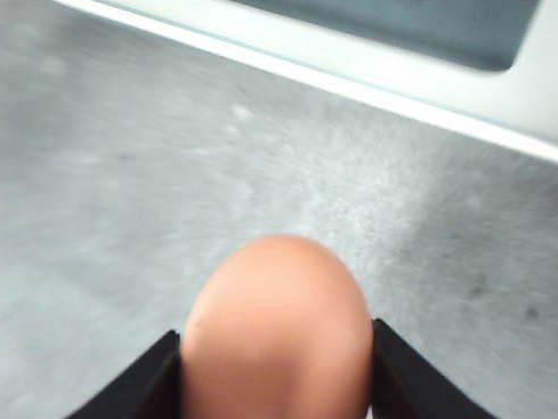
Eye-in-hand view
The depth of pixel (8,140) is 30.4 cm.
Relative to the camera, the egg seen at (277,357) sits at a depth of 9.4 cm.
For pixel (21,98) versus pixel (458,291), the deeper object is pixel (21,98).
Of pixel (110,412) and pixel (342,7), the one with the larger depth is pixel (342,7).
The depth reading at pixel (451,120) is 22.2 cm.
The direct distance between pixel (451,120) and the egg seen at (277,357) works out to 16.1 cm.
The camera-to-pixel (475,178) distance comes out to 24.4 cm.
